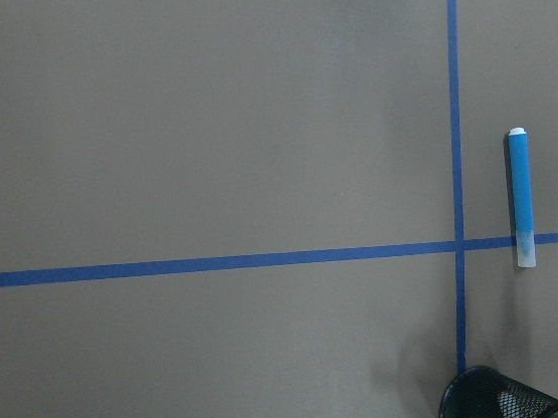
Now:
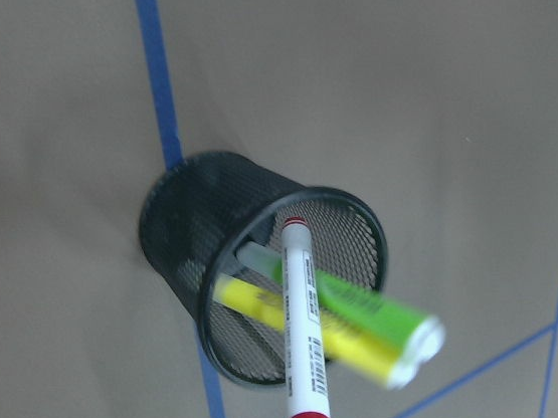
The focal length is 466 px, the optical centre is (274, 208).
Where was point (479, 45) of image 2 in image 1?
out of view
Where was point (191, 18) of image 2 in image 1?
[480, 296]
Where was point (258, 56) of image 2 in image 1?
[509, 315]
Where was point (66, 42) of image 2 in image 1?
[426, 307]
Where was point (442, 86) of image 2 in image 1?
out of view
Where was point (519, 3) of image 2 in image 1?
out of view
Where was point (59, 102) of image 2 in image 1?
[418, 336]
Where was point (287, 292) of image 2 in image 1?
out of view
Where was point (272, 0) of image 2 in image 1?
[519, 286]
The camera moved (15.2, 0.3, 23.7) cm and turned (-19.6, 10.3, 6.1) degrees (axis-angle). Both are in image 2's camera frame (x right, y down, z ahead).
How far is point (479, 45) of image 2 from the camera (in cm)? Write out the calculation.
Same point in image 1: out of view, so can't triangulate
Depth by eye ≈ 33.2 cm
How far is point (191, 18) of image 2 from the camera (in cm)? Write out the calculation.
Same point in image 1: (480, 296)
Lens distortion: small
Without the rotation = (480, 296) rotated by (19.6, -10.3, -6.1) degrees = (385, 118)
Shift in x = 385 − 191 = 194 px
Pixels from centre = 385 − 274 = 111 px
Depth = (focal length × move right − pixels from centre × move ahead) ÷ shift = (466 × 15.2 − 111 × 23.7) ÷ 194 = (7083.2 − 2630.7) ÷ 194 = 4452.5 ÷ 194 = 23.0 cm
